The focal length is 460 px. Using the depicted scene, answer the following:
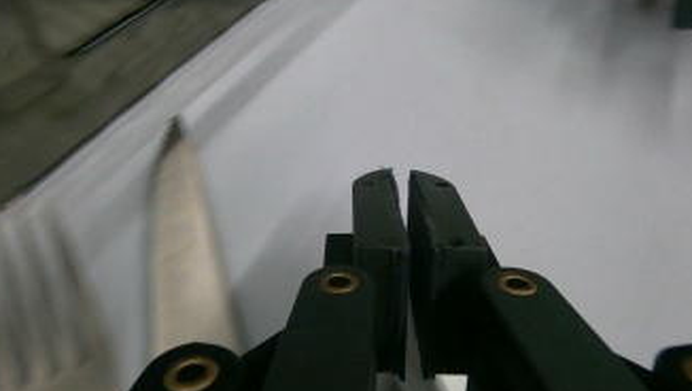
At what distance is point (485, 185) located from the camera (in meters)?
0.166

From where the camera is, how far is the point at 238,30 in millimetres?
187

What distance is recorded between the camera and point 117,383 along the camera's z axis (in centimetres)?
10.9

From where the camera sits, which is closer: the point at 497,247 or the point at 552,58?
the point at 497,247

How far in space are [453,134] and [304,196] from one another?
6.6cm

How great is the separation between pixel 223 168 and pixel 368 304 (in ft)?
0.325

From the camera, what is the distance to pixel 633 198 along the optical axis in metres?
0.176

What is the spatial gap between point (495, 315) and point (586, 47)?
0.218 metres

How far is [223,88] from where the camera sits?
169 millimetres

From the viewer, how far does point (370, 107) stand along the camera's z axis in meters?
0.177

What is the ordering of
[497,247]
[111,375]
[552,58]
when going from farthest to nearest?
[552,58] > [497,247] > [111,375]

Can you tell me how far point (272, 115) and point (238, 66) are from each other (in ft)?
0.090

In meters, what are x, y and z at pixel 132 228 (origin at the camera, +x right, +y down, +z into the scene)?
(-0.061, 0.009, 0.133)

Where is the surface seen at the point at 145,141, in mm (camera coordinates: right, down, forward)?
(-65, -18, 150)

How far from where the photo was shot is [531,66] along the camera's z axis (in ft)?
0.695

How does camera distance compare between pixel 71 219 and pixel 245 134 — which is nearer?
pixel 71 219

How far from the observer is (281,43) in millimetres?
188

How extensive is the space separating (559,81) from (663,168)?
58 millimetres

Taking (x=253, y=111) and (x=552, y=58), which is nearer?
(x=253, y=111)

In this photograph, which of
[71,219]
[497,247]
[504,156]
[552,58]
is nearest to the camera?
[71,219]

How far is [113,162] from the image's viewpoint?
0.143 metres

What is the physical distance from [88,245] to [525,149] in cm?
15.4

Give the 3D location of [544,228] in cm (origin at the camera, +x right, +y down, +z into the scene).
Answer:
(7.0, 1.2, 16.0)
